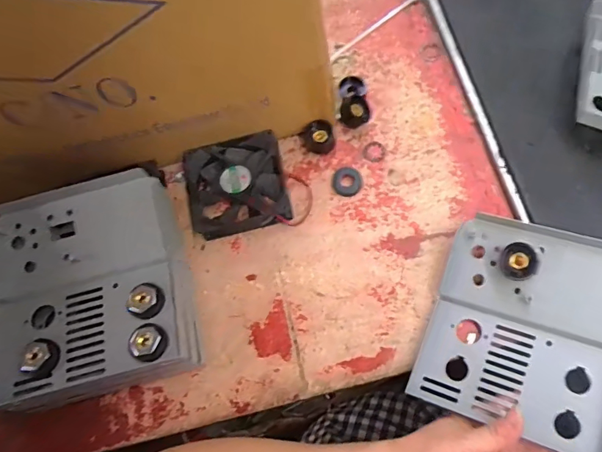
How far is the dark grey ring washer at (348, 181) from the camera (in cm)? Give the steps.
Endpoints: (331, 181), (362, 181)
True size: about 3.2 cm
Size in the image = 362 - 331 = 31 px
Focal length: about 470 px
Depth = focal length * true size / size in the image = 470 * 3.2 / 31 = 48.5 cm
